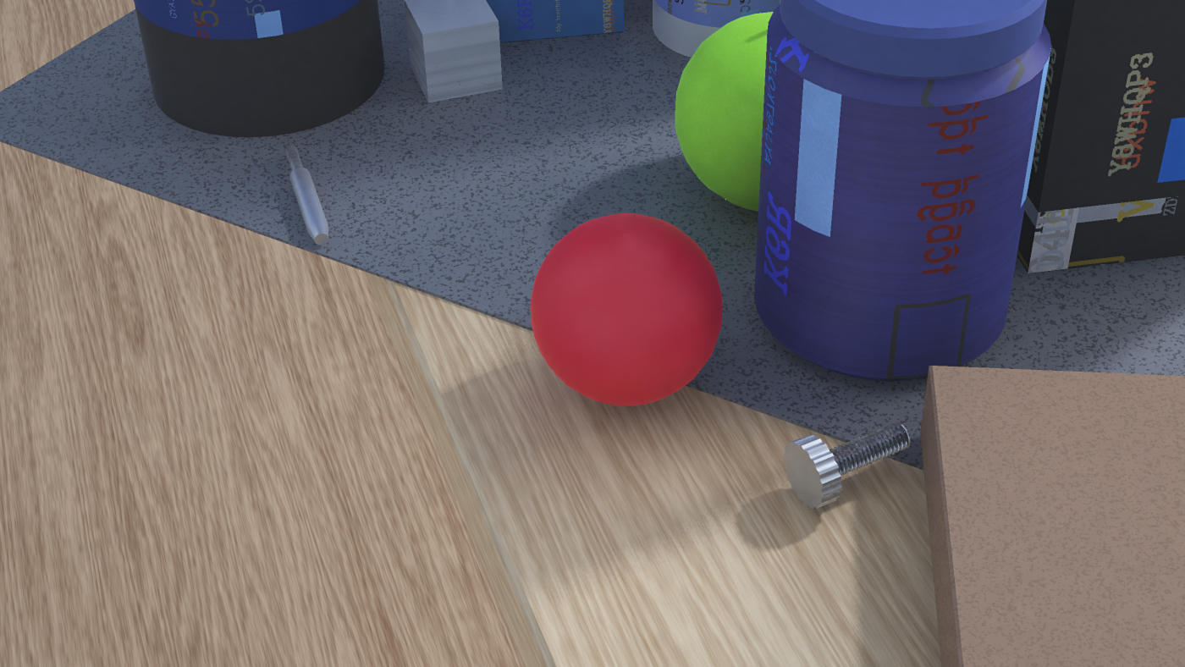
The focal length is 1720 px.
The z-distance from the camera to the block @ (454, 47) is 62.8 cm.
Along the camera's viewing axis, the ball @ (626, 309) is 46.5 cm out.
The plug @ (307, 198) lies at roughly 57.8 cm from the camera.
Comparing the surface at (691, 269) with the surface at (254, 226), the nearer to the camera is the surface at (691, 269).
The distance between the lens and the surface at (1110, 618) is 40.0 cm.
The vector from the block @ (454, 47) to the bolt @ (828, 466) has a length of 24.9 cm.
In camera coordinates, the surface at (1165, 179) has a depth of 53.3 cm.
